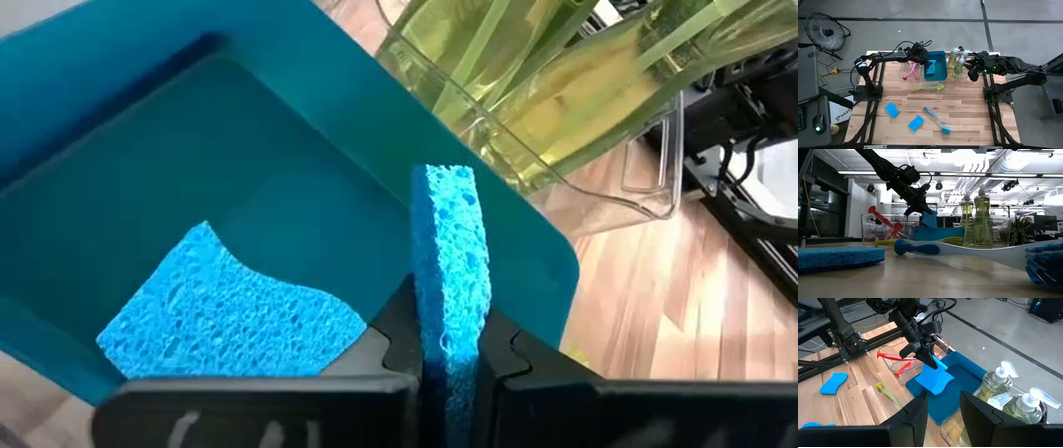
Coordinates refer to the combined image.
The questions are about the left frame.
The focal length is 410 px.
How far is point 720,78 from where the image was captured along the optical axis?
1.413 feet

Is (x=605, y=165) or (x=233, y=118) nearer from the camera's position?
(x=233, y=118)

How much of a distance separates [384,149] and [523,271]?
117 millimetres

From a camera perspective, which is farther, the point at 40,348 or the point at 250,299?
the point at 250,299

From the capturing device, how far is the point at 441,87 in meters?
0.22

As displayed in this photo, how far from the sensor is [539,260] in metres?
0.25

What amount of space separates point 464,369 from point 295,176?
0.634 ft

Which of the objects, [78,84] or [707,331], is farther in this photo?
[707,331]

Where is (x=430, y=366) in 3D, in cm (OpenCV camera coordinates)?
(0.5, 2.4, 7.1)

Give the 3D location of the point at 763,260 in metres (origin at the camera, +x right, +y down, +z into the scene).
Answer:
(0.463, 0.043, 0.510)

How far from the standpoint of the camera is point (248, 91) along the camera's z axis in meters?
0.24

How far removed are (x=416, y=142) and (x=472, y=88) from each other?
4.4cm

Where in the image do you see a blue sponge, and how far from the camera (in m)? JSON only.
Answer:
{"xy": [451, 270], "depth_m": 0.082}

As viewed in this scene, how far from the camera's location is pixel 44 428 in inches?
5.99

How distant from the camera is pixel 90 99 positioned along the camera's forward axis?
0.580ft

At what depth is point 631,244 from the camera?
0.39 metres

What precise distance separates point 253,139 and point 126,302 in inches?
4.20

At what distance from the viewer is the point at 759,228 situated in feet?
1.60
